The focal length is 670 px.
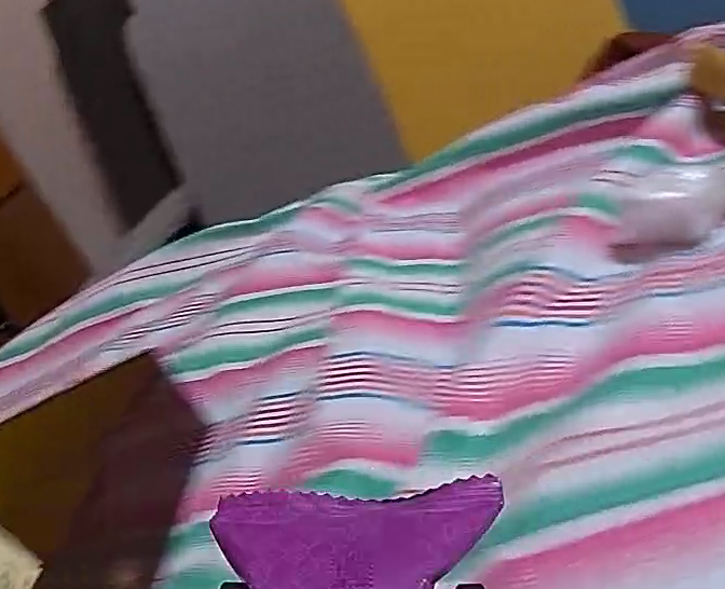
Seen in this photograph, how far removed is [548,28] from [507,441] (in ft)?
2.648

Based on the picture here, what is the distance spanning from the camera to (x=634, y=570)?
15.8cm

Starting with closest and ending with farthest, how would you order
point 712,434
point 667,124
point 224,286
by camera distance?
point 712,434 < point 667,124 < point 224,286

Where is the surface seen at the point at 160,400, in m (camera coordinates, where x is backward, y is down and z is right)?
(-0.303, 0.049, -0.097)

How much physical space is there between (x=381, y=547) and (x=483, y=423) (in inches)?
5.47

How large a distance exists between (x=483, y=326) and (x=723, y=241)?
0.408 ft

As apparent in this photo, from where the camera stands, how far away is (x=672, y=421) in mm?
200

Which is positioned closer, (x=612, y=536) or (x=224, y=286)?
(x=612, y=536)

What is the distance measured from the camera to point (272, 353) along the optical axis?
1.193ft

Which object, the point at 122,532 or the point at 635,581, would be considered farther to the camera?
the point at 122,532

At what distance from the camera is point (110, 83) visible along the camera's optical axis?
1139mm

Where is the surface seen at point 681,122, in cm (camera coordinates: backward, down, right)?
(-37.1, -11.5, 19.6)

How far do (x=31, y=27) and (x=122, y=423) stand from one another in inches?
52.22

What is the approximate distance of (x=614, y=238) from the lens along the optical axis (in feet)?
1.009

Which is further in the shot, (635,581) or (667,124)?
(667,124)

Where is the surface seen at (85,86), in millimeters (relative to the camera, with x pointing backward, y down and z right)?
(-1153, -418, -518)

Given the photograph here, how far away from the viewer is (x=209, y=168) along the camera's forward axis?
107.6cm

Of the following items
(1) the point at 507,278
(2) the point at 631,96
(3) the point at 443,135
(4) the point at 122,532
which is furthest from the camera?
(3) the point at 443,135

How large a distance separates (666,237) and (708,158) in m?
0.116

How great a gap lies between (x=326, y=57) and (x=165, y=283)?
0.546 meters

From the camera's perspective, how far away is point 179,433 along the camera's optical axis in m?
0.306

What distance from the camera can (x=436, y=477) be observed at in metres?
0.219

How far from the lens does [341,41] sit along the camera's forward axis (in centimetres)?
95.2
